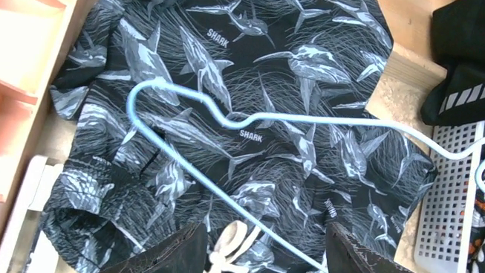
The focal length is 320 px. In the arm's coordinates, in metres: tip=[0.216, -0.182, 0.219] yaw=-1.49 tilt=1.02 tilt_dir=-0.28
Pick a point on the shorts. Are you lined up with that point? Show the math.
Shorts: pixel (274, 77)
Going straight down, the gripper lands at: (173, 216)
Offset right in the image ≈ 0.112 m
Offset up in the image ≈ 0.164 m
Image right, in the arm's axes = (cos(yaw), sin(yaw)) = (cos(-1.49), sin(-1.49)) = (0.081, -0.997)
Image up, in the arm's axes = (-sin(yaw), cos(yaw)) = (0.997, 0.081)
Move = offset right * image right + offset up * image up = 0.112 * (0.081, -0.997) + 0.164 * (0.997, 0.081) = (0.173, -0.098) m
Goal = tip + move = (0.216, -0.182) + (0.173, -0.098) = (0.389, -0.280) m
Length of the move = sqrt(0.173^2 + (-0.098)^2) = 0.199 m
Lined up (within 0.02 m)? 0.199 >= 0.02, so no
